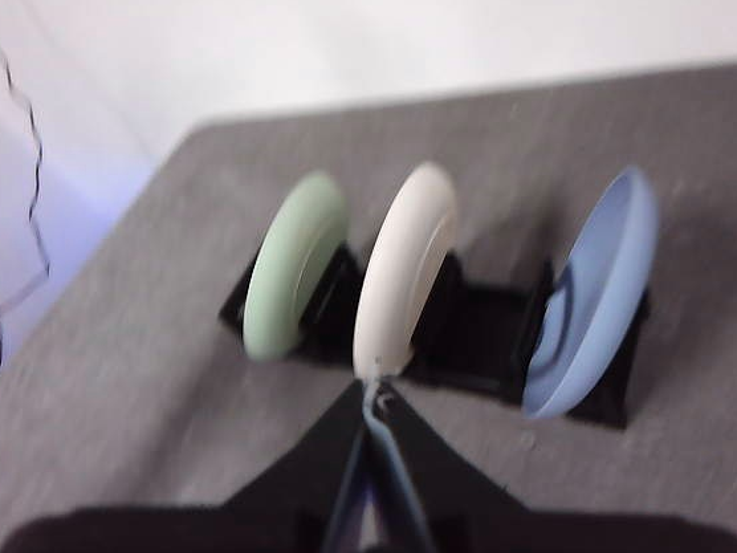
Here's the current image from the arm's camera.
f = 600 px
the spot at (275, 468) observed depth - 9.0cm.
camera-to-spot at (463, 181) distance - 72.7cm.
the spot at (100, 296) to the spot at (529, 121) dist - 66.1cm.
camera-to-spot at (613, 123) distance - 67.8cm.
